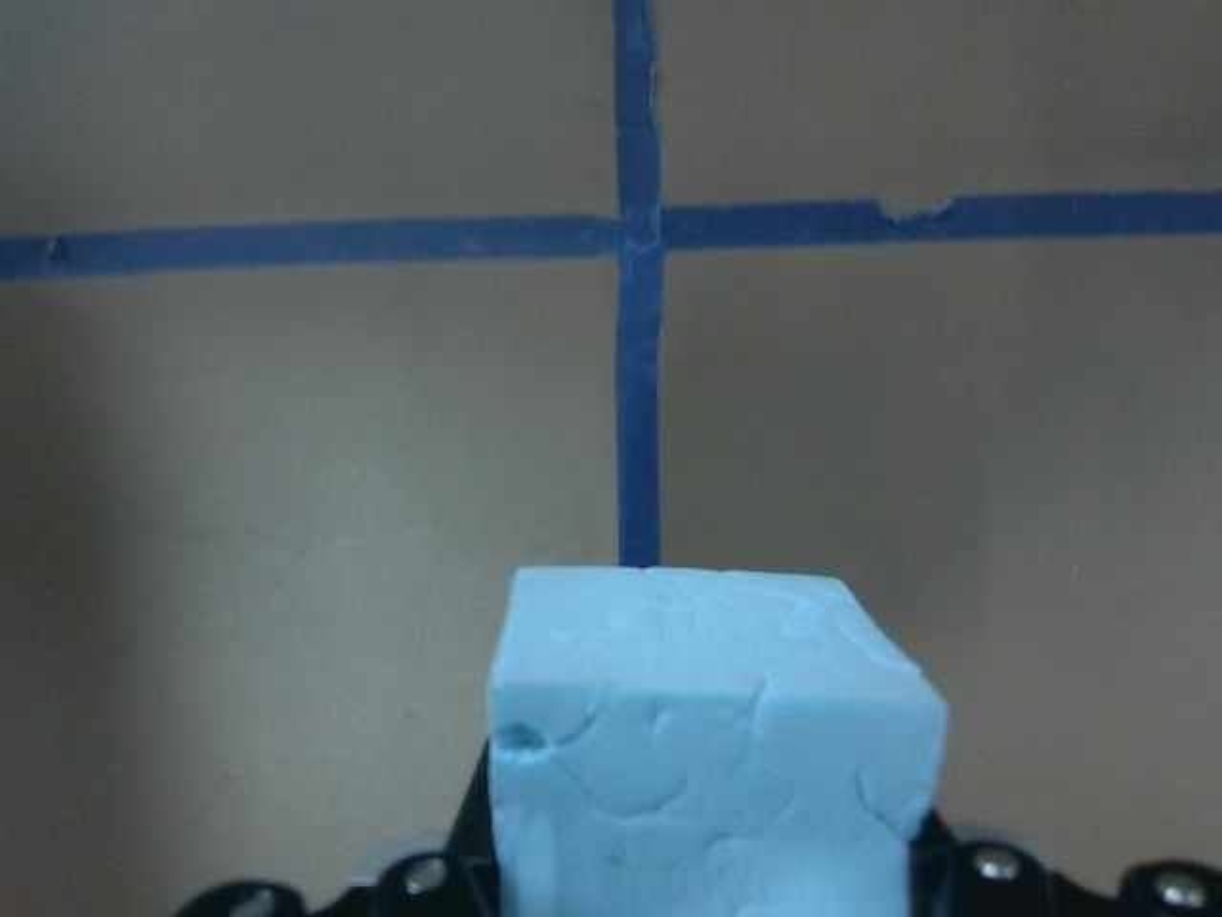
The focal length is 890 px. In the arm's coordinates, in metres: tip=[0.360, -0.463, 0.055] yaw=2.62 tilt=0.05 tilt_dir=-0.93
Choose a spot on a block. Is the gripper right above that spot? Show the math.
Block: pixel (718, 744)
Going straight down, the gripper lands at: (680, 778)
Gap right in the picture ~ 0.005 m
Gap up in the picture ~ 0.024 m
Picture right, in the arm's axes = (cos(yaw), sin(yaw)) = (cos(2.62), sin(2.62)) = (-0.867, 0.498)
Picture up, in the arm's axes = (-sin(yaw), cos(yaw)) = (-0.498, -0.867)
Move = gap right * picture right + gap up * picture up = 0.005 * (-0.867, 0.498) + 0.024 * (-0.498, -0.867) = (-0.016, -0.018) m
New position = tip + move = (0.360, -0.463) + (-0.016, -0.018) = (0.344, -0.481) m
Length of the move = sqrt((-0.016)**2 + (-0.018)**2) = 0.024 m
Lined up (within 0.02 m)? 0.024 >= 0.02, so no
